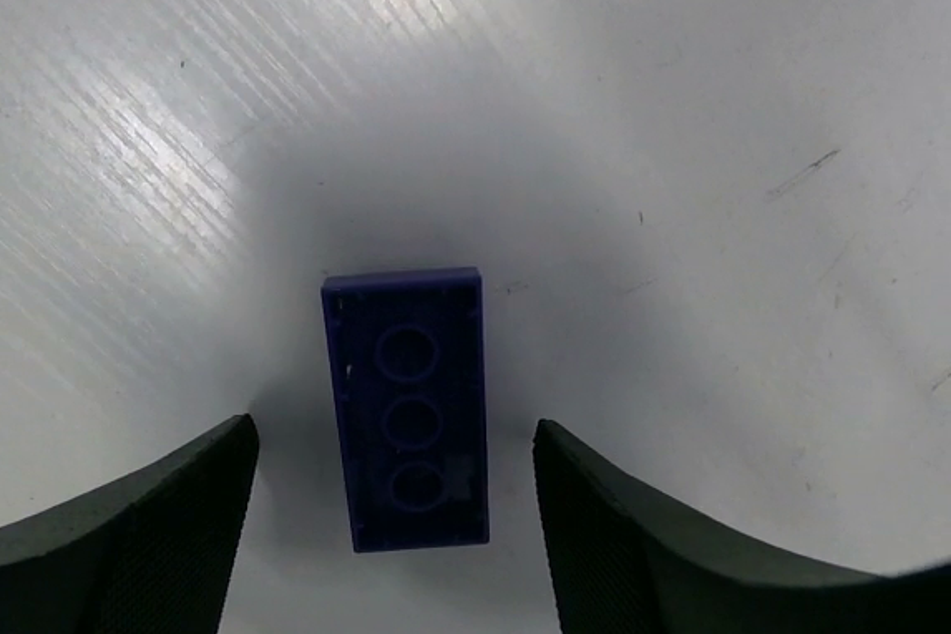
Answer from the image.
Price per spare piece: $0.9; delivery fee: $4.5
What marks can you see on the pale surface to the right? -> Small dark scratches and scuffs
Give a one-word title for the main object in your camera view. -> Brick
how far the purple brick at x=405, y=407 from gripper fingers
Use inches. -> about 0.6 inches
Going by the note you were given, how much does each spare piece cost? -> Each spare piece costs $0.9.
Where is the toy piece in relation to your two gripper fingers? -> It is lying on the pale surface between my two gripper fingers.
